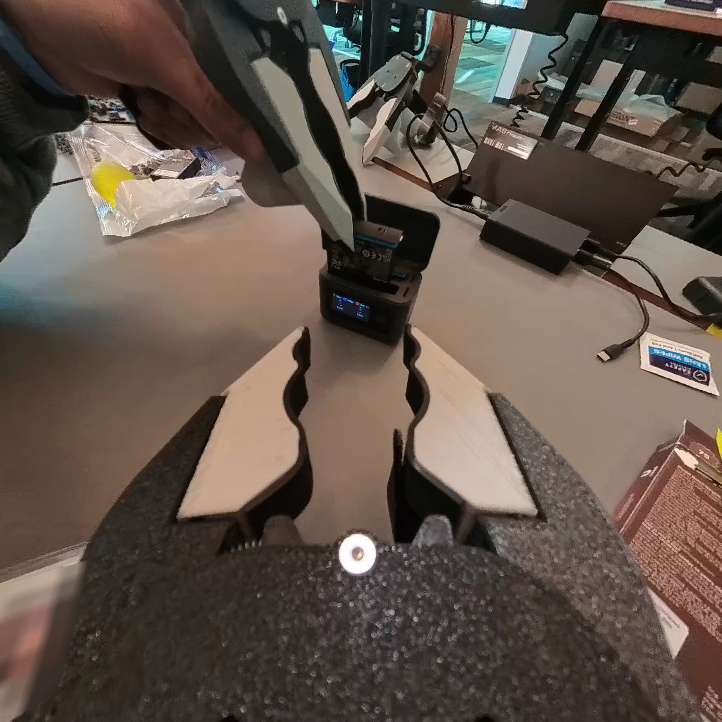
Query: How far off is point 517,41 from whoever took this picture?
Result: 108.8 inches
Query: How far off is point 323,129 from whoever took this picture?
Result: 7.1 inches
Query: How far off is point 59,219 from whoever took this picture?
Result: 12.9 inches
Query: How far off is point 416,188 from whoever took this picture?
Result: 17.2 inches
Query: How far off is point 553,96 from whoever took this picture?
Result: 116.3 inches
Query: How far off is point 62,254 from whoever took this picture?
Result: 11.7 inches
